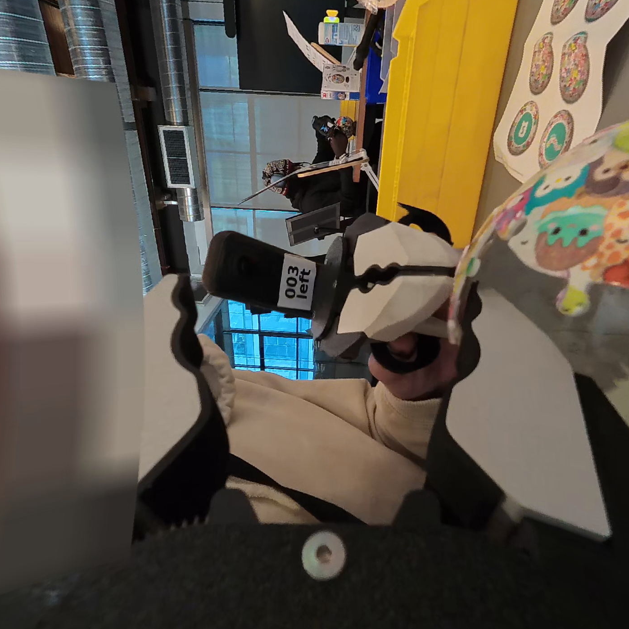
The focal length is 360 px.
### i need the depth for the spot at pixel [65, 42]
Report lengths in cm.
323.9cm

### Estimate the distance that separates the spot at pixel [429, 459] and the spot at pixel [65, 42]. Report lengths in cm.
458.5cm

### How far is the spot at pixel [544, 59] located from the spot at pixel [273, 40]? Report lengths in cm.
371.1cm

